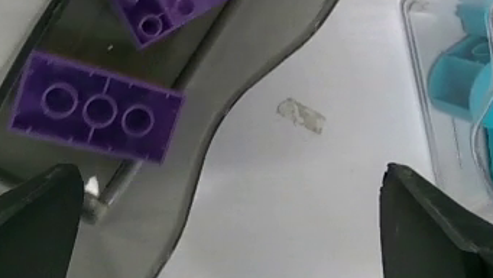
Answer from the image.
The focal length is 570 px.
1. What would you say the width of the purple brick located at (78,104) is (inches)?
1.2 inches
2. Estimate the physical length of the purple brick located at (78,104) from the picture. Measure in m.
0.061 meters
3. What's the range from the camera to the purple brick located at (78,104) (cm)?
21.7 centimeters
